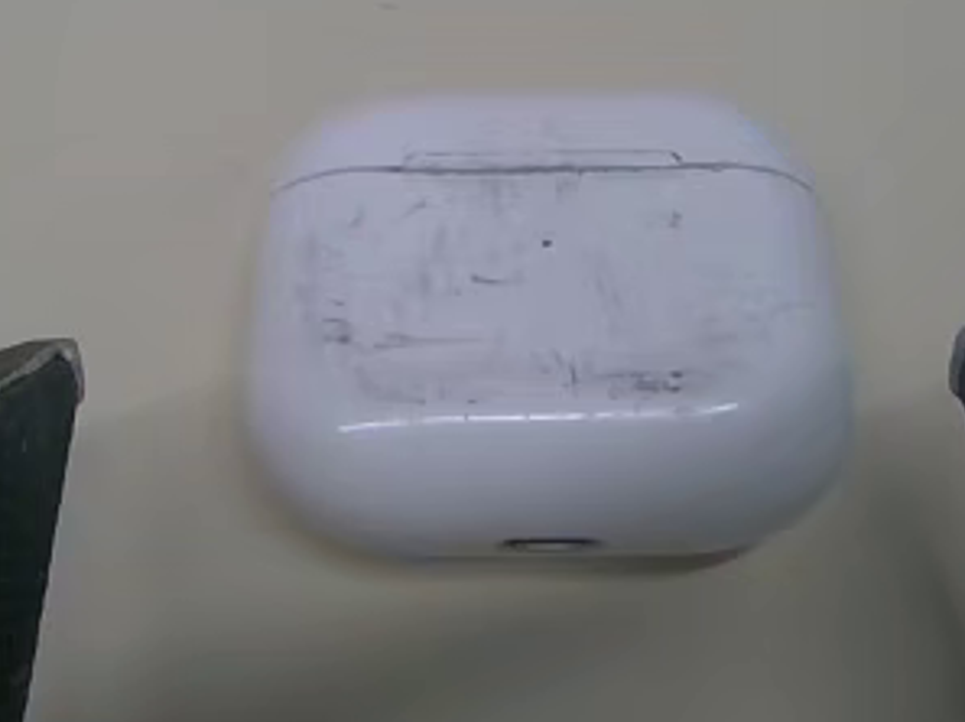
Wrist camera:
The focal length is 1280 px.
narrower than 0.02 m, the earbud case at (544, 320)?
No
